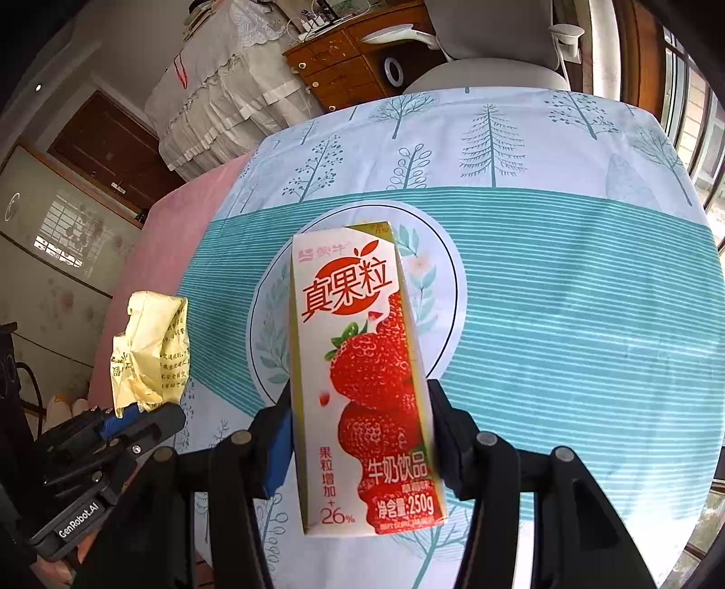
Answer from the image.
The range from the camera to the strawberry milk carton is 9.5 centimeters.
Width-wise, the strawberry milk carton comes in at 5.0 centimeters.
